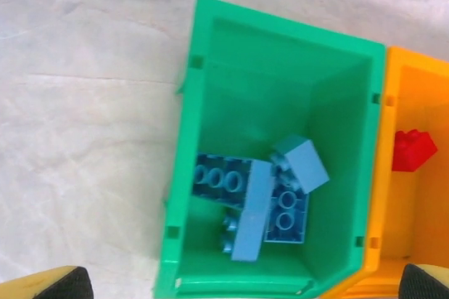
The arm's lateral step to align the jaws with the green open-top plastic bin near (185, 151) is 1.2 in to the left.
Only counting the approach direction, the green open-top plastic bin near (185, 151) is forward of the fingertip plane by 3.3 in.
